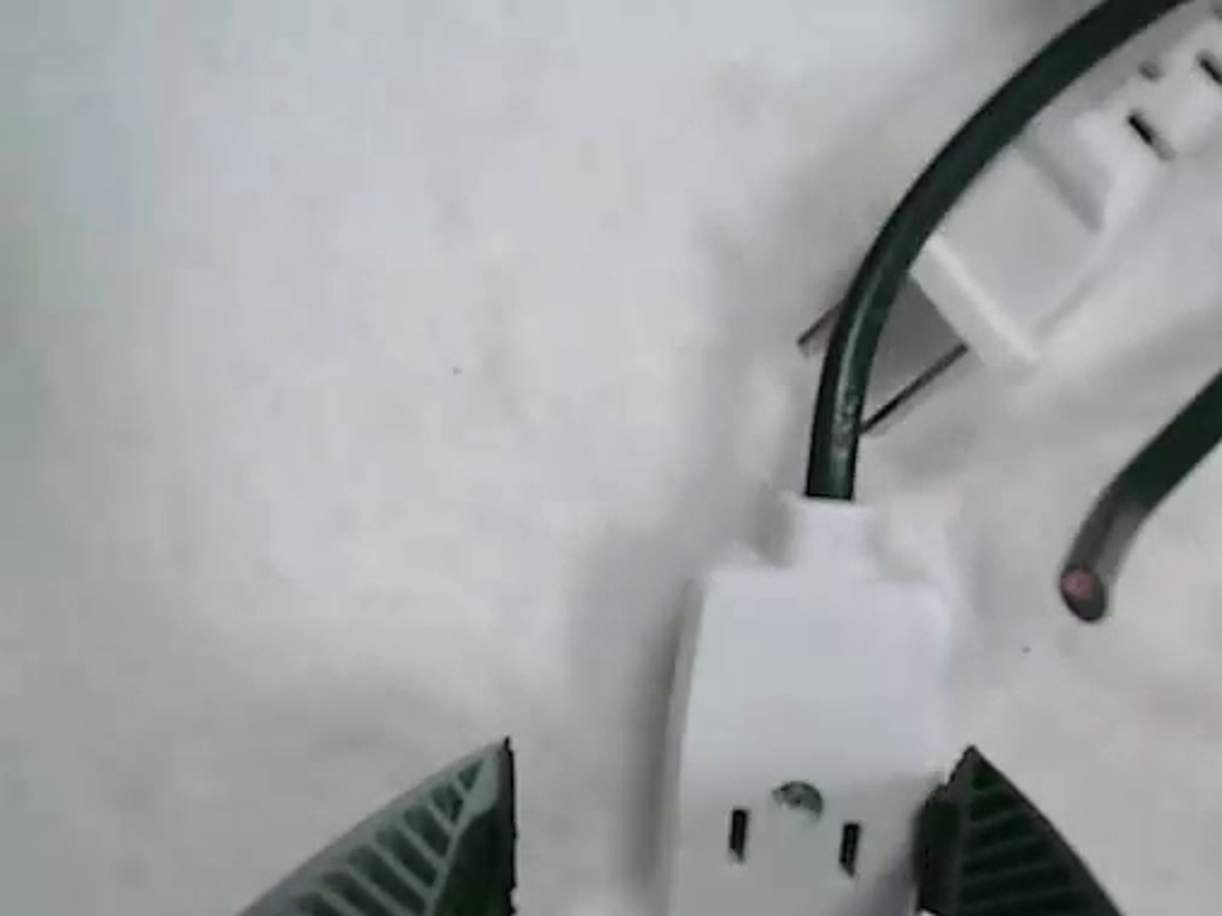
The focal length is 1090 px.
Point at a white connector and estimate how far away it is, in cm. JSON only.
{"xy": [811, 673], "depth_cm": 12.3}
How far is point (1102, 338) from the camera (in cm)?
12.8
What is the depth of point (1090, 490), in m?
0.130
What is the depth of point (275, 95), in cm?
14.3
